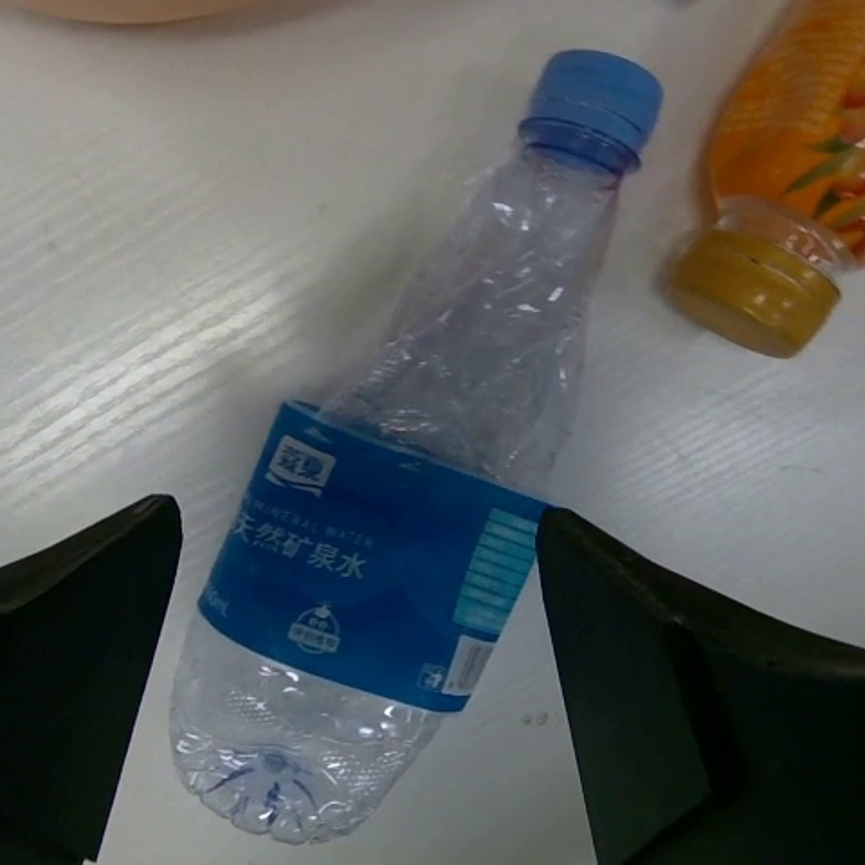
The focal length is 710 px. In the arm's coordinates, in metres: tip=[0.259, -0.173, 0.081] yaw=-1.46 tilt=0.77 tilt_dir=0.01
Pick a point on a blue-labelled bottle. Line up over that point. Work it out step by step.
Blue-labelled bottle: pixel (377, 557)
Where the gripper would land: (349, 492)
Offset right in the picture ≈ 0.008 m
Offset up in the picture ≈ -0.018 m
Picture right, in the arm's axes = (cos(yaw), sin(yaw)) = (cos(-1.46), sin(-1.46)) = (0.111, -0.994)
Picture up, in the arm's axes = (-sin(yaw), cos(yaw)) = (0.994, 0.111)
Move = offset right * picture right + offset up * picture up = 0.008 * (0.111, -0.994) + (-0.018) * (0.994, 0.111) = (-0.017, -0.010) m
New position = tip + move = (0.259, -0.173) + (-0.017, -0.010) = (0.242, -0.183) m
Distance to move = sqrt((-0.017)^2 + (-0.010)^2) = 0.01972 m
Already lined up (within 0.02 m)? 0.01972 < 0.02, so yes
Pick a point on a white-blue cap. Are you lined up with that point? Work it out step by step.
White-blue cap: pixel (593, 91)
Where the gripper would land: (349, 492)
Offset right in the picture ≈ 0.059 m
Offset up in the picture ≈ 0.098 m
Picture right, in the arm's axes = (cos(yaw), sin(yaw)) = (cos(-1.46), sin(-1.46)) = (0.111, -0.994)
Picture up, in the arm's axes = (-sin(yaw), cos(yaw)) = (0.994, 0.111)
Move = offset right * picture right + offset up * picture up = 0.059 * (0.111, -0.994) + 0.098 * (0.994, 0.111) = (0.104, -0.048) m
New position = tip + move = (0.259, -0.173) + (0.104, -0.048) = (0.363, -0.221) m
Distance to move = sqrt(0.104^2 + (-0.048)^2) = 0.115 m
Lined up (within 0.02 m)? 0.115 >= 0.02, so no
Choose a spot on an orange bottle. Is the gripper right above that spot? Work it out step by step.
Orange bottle: pixel (835, 154)
Where the gripper would land: (349, 492)
Offset right in the picture ≈ 0.113 m
Offset up in the picture ≈ 0.081 m
Picture right, in the arm's axes = (cos(yaw), sin(yaw)) = (cos(-1.46), sin(-1.46)) = (0.111, -0.994)
Picture up, in the arm's axes = (-sin(yaw), cos(yaw)) = (0.994, 0.111)
Move = offset right * picture right + offset up * picture up = 0.113 * (0.111, -0.994) + 0.081 * (0.994, 0.111) = (0.093, -0.103) m
New position = tip + move = (0.259, -0.173) + (0.093, -0.103) = (0.352, -0.276) m
Distance to move = sqrt(0.093^2 + (-0.103)^2) = 0.139 m
Lined up (within 0.02 m)? 0.139 >= 0.02, so no
